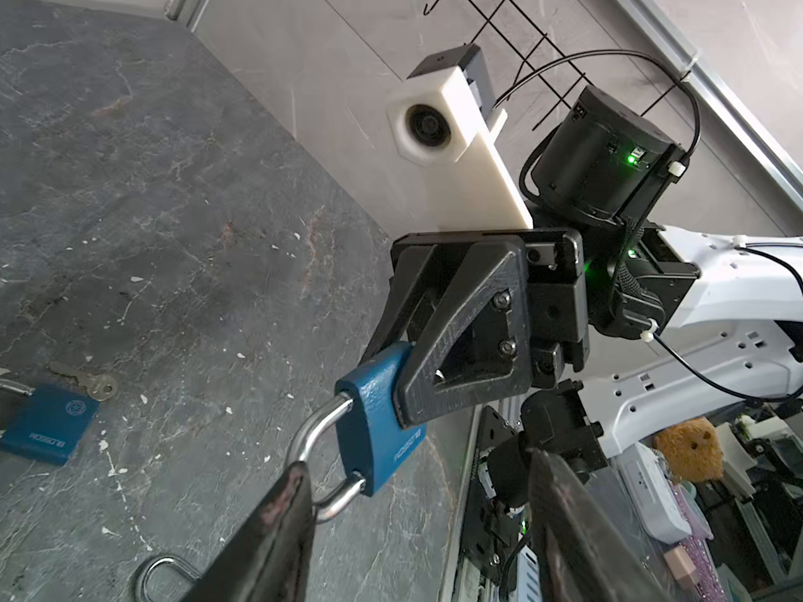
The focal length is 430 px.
Prompt: fingertips to the blue padlock at (44, 432), forward component along the approach axis only?
[A] 6.3 cm
[B] 11.6 cm
[C] 40.1 cm
[D] 21.6 cm
Response: [B] 11.6 cm

Prompt: how far in front of the tool tip is the silver key at (99, 385), along the approach
[A] 16.2 cm
[B] 10.6 cm
Response: [A] 16.2 cm

Prompt: Is the gripper to the left of the silver key at (99, 385) in the image?
[A] Yes
[B] No
Response: [B] No

Prompt: Would you need to slide right to line up with the blue padlock at (44, 432)?
[A] Yes
[B] No
Response: [B] No

